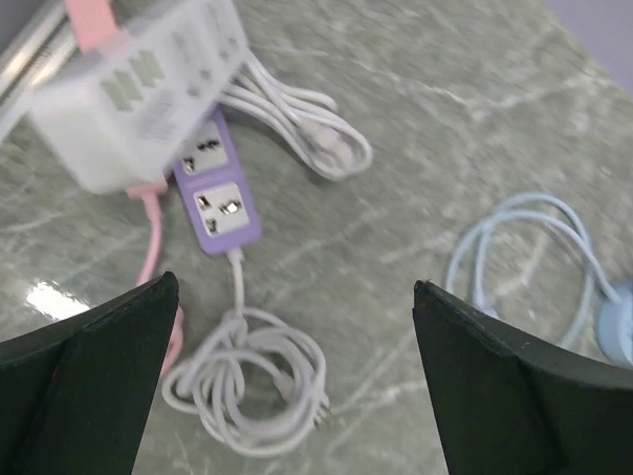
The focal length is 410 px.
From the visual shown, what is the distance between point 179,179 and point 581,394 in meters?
0.29

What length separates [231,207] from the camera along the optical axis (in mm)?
314

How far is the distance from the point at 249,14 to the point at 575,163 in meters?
0.39

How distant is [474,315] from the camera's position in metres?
0.11

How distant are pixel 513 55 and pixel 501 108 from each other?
0.197 feet

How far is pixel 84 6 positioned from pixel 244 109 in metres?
0.12

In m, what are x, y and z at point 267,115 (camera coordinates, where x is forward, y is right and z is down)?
(0.332, -0.039, -0.098)

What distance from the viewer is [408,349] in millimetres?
405

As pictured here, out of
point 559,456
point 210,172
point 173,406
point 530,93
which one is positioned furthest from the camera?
point 530,93

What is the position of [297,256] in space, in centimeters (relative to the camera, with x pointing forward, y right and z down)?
(36.6, -1.7, 1.7)

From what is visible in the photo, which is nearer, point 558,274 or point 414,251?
point 414,251

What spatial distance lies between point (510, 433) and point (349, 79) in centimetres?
35.2

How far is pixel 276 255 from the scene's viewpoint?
360 millimetres

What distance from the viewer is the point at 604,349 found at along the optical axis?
0.48 metres

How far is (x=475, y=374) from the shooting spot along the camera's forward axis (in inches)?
3.68

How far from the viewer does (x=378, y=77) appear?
0.39 m

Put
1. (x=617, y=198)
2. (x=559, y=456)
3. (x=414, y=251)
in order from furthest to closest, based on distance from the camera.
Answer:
(x=617, y=198) → (x=414, y=251) → (x=559, y=456)

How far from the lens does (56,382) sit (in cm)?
7.9

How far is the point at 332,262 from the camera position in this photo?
14.84 inches

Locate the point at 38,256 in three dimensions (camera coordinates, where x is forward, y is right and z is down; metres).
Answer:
(0.302, -0.209, 0.014)

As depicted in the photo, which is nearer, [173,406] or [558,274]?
[173,406]

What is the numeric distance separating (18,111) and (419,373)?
0.41 meters

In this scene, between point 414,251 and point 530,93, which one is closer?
point 414,251
